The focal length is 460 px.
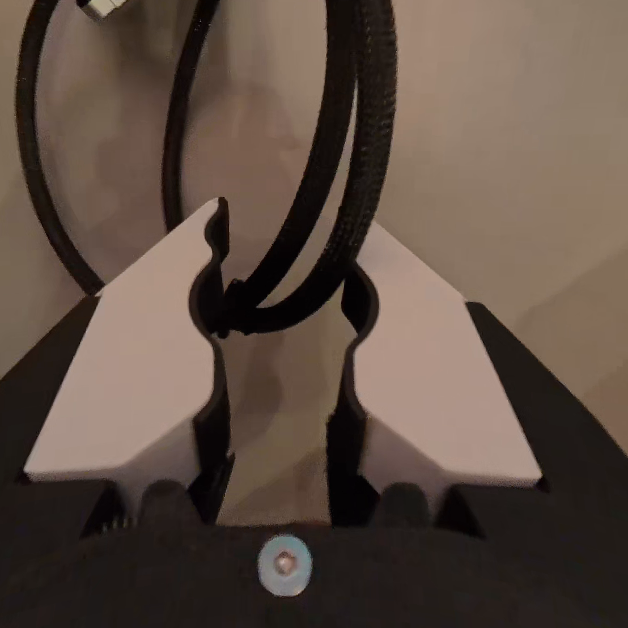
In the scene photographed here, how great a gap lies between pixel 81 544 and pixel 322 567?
2.7 cm

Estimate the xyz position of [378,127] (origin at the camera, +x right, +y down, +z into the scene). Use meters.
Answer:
(0.013, -0.038, 0.088)

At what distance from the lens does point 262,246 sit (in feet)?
0.637

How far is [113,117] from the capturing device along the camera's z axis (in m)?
0.196

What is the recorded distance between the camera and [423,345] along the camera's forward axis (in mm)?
86

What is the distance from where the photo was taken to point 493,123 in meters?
0.183

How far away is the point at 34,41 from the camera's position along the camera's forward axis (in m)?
0.174

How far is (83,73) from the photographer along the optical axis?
195 mm

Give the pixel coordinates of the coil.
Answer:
(352,119)

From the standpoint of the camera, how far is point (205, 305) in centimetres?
9.9

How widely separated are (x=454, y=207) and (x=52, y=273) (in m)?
0.181

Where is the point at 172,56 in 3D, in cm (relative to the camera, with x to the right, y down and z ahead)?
(-6.6, -12.0, 19.1)

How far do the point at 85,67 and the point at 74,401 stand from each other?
193mm

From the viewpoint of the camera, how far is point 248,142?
0.192 meters
